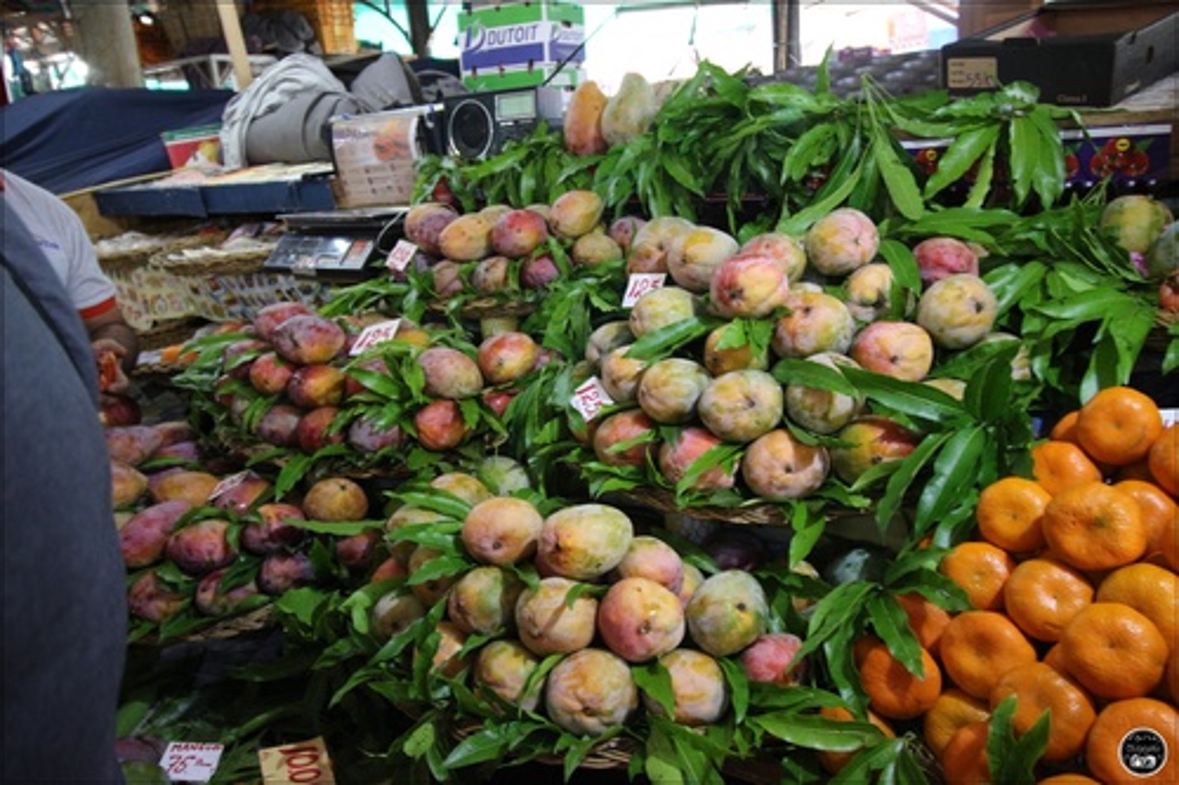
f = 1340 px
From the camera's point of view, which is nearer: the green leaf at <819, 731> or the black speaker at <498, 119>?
The green leaf

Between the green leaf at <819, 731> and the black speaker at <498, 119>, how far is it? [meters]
1.477 m

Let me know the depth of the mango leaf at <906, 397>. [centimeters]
151.0 cm

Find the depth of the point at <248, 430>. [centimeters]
202.1 cm

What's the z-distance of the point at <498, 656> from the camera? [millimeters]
1507 mm

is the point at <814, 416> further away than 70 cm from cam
Yes

